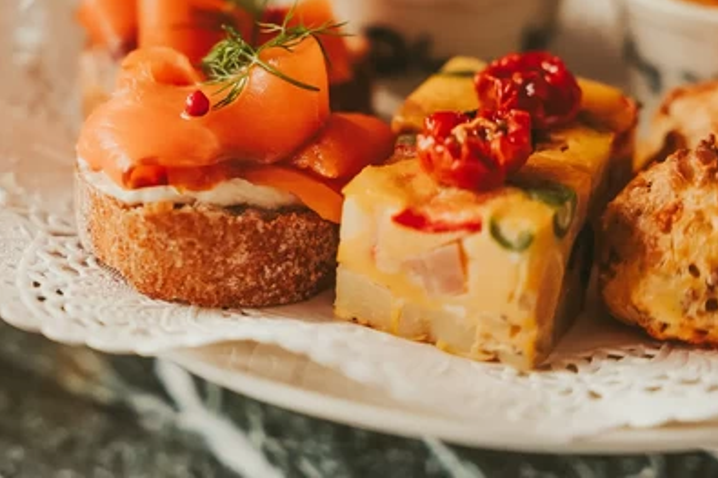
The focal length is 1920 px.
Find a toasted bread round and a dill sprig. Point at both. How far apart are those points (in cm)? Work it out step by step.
Toasted bread round: at (209, 249), depth ≈ 35.7 cm
Dill sprig: at (249, 57), depth ≈ 36.2 cm
Gap across the image ≈ 3.7 cm
Depth gap = 36.2 − 35.7 = 0.5 cm
Straight-line distance = √(gap across the image² + depth gap²) = √(3.7² + 0.5²) = 3.7 cm
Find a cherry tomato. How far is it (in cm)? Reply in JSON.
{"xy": [475, 148], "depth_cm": 33.7}
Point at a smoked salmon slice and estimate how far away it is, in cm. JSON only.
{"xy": [211, 133], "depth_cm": 34.9}
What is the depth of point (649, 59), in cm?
46.7
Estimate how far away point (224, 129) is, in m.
0.35
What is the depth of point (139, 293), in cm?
36.2
